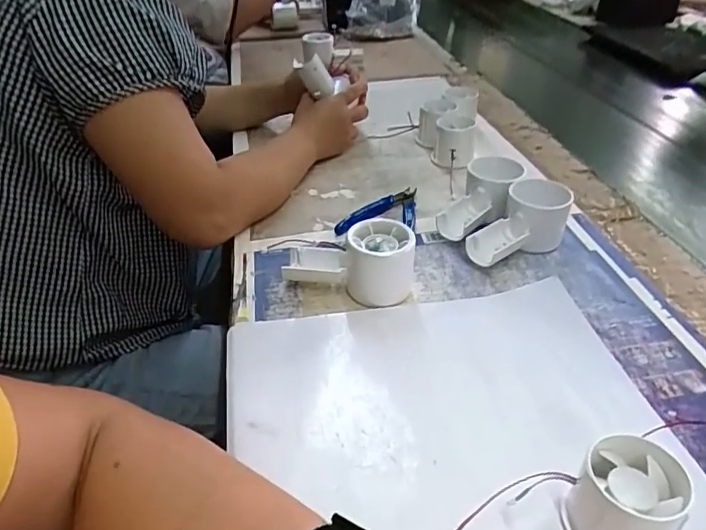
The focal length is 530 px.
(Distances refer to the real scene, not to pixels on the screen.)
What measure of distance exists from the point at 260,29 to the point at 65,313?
2.633ft

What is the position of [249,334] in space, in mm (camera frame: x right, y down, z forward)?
(-85, 57, 433)

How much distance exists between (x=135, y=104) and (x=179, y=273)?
0.235 metres

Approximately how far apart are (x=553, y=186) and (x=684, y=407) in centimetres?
22.7

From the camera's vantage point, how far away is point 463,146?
2.158 ft

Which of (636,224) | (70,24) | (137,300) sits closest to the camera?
(70,24)

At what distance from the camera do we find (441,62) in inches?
39.64

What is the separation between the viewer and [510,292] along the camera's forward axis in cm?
47.1

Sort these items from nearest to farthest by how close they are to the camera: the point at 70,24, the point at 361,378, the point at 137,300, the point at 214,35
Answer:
1. the point at 361,378
2. the point at 70,24
3. the point at 137,300
4. the point at 214,35

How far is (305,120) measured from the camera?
669 mm

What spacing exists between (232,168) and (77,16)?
7.31 inches

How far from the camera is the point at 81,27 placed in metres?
0.473

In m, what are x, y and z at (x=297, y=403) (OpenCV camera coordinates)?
(-0.040, 0.098, 0.378)

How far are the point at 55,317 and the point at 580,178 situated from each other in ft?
2.066

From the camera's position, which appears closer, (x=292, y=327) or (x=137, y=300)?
(x=292, y=327)

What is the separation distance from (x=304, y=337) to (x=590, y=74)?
3.889ft

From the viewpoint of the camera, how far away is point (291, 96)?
2.368ft

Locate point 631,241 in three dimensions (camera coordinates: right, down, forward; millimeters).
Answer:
(284, -24, 539)

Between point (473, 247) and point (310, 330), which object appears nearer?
point (310, 330)

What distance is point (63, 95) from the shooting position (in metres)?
0.471

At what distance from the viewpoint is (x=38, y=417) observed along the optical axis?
269mm

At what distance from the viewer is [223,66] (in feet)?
4.046

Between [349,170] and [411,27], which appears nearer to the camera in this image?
[349,170]
